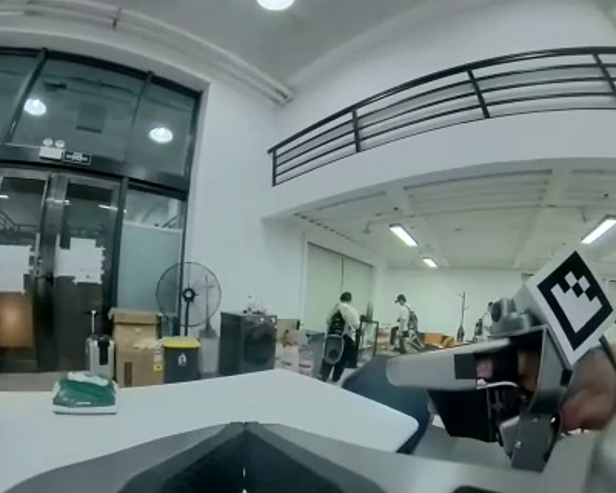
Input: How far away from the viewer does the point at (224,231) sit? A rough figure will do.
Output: 11 feet
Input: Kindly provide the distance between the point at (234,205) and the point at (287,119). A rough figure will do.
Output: 7 feet
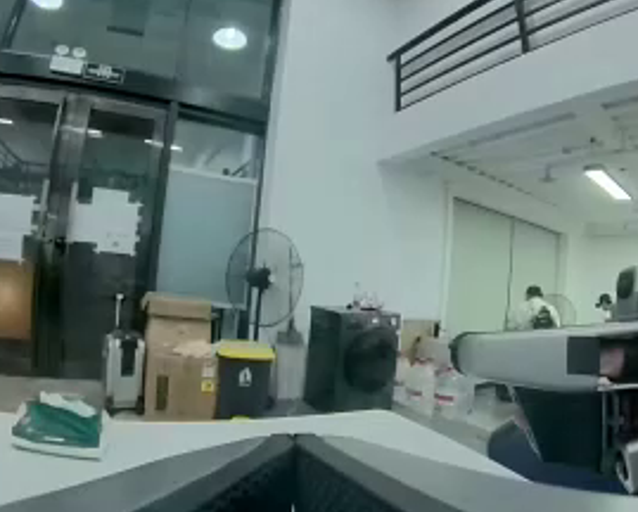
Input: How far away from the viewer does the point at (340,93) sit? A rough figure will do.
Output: 12 feet
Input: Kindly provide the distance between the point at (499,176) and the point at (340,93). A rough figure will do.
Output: 8 feet
